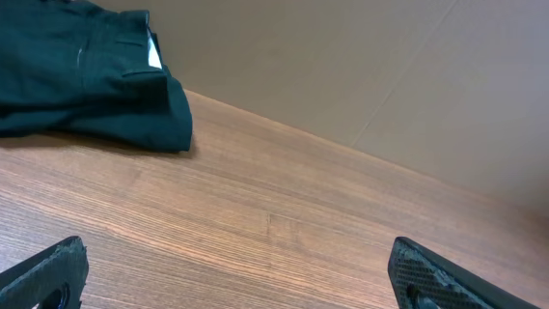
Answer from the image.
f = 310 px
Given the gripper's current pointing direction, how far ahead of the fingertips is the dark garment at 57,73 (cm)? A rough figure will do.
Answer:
28 cm
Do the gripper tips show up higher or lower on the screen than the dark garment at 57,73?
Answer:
Lower
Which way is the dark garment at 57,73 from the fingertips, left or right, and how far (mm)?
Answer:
Left by 208 mm
